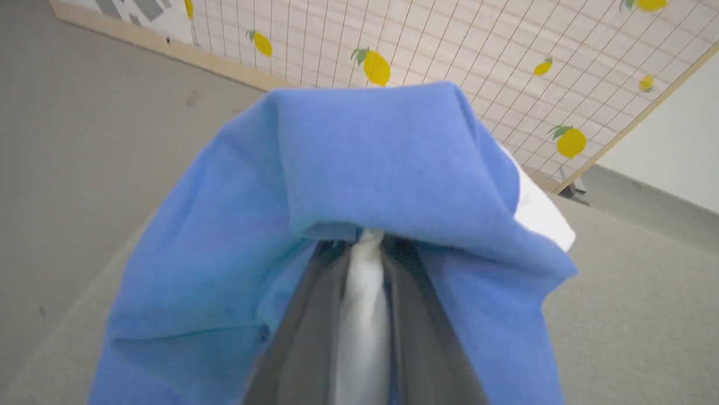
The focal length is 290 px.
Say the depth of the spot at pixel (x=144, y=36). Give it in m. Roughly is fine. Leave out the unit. 0.89
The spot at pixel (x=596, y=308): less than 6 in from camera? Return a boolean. False
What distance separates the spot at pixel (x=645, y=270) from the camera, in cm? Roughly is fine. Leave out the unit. 32
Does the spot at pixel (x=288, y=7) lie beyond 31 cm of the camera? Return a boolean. True
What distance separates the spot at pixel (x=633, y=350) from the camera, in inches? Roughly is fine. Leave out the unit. 10
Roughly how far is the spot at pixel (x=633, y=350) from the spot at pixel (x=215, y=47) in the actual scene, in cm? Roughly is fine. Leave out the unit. 111
